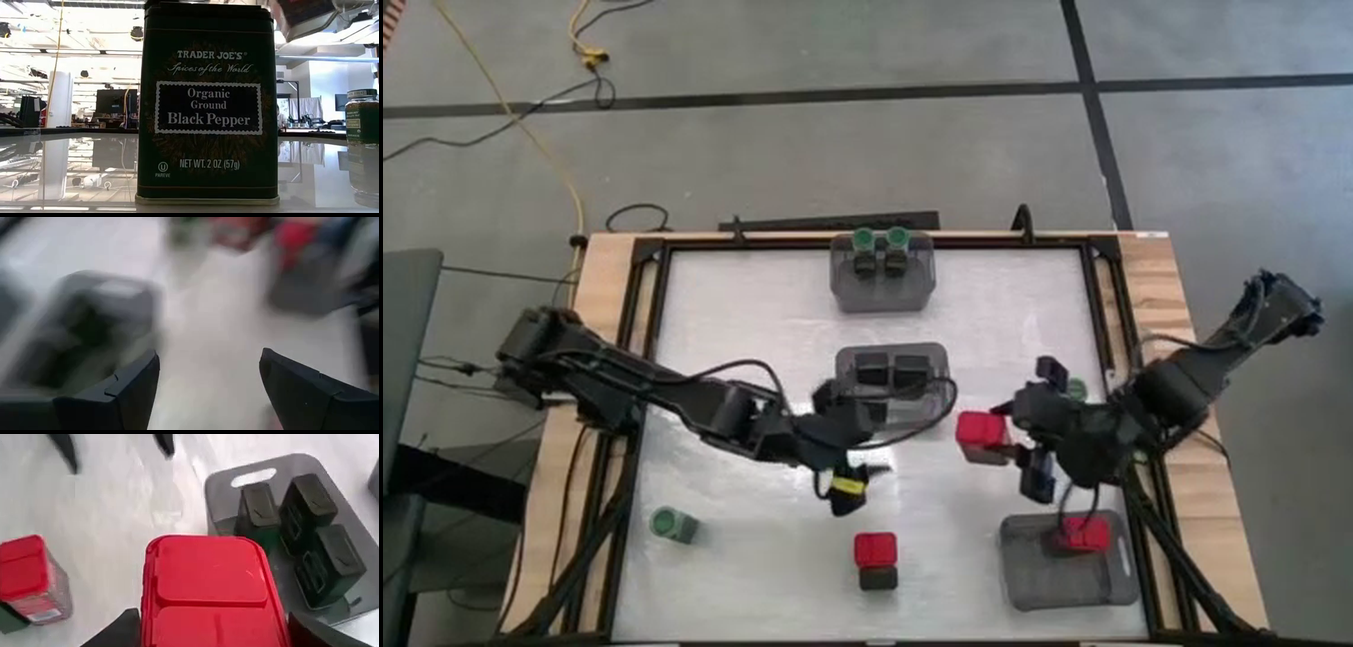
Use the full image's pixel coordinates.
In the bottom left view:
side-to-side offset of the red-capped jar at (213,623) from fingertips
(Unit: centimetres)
0.2 cm left
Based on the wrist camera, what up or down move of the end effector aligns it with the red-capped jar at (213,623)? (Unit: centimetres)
0.7 cm up
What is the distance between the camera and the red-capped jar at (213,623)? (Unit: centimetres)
9.7 cm
